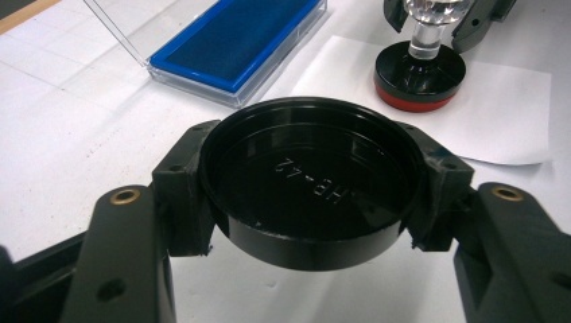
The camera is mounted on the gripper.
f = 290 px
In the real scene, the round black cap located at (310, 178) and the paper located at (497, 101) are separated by 15.4 cm, point to point.
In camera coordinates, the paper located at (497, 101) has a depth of 17.8 cm.
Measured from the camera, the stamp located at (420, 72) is 16.7 cm away.
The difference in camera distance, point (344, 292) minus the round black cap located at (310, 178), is 3.3 cm.
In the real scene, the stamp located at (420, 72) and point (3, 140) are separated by 28.7 cm, point to point.
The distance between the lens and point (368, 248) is 6.5 cm.
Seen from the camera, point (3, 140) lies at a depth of 21.0 cm.
